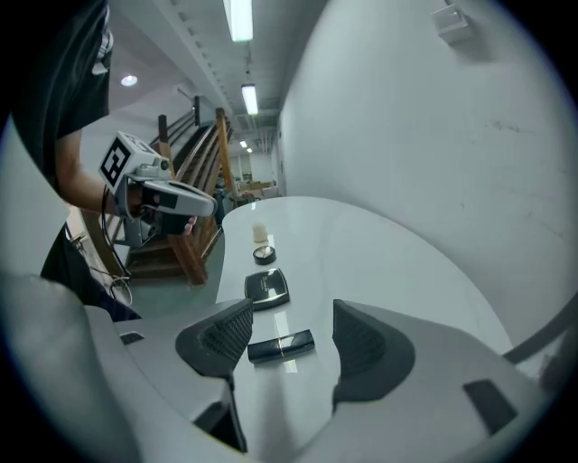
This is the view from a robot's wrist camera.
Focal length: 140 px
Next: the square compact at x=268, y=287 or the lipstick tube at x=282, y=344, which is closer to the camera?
the lipstick tube
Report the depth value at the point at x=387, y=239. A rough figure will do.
about 33 centimeters
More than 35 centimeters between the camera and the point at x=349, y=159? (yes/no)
yes
